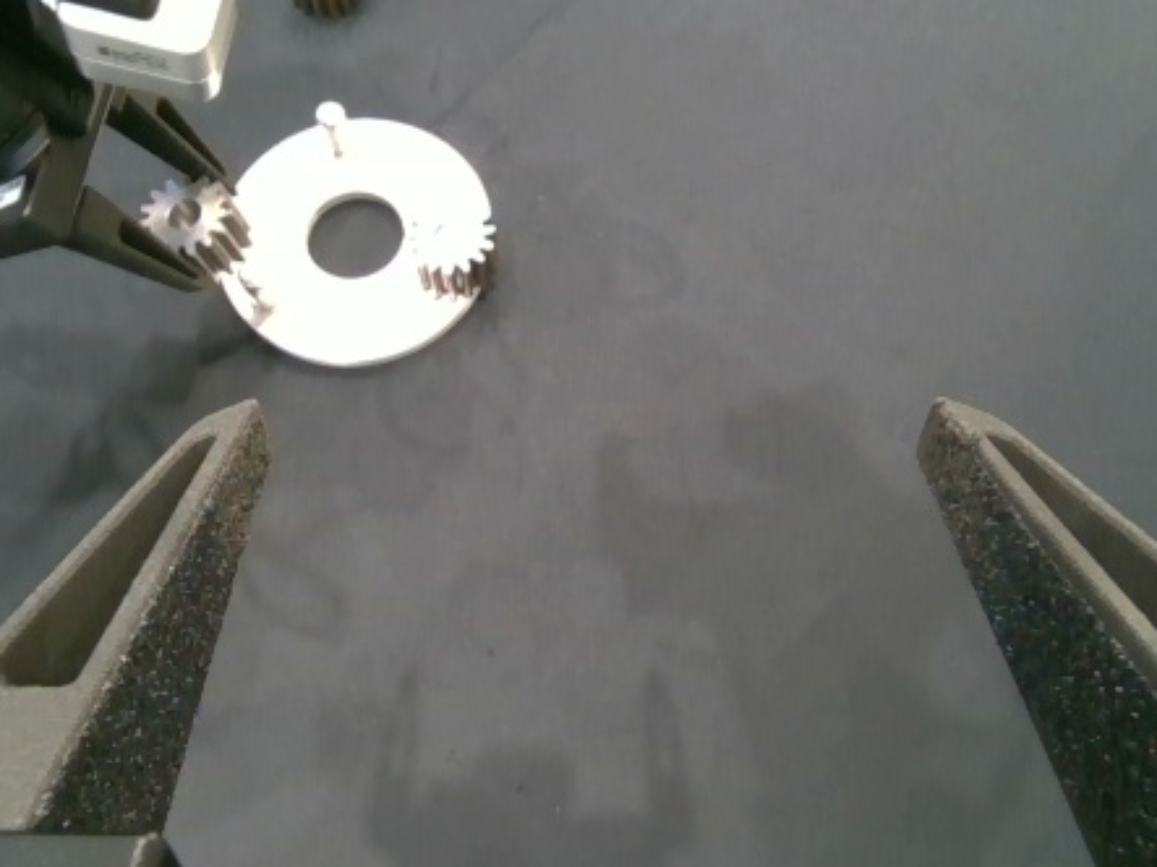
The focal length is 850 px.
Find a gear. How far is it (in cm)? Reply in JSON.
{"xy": [194, 218], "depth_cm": 35.9}
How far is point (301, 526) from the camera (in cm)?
39.1
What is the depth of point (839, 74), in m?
0.456
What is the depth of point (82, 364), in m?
0.419
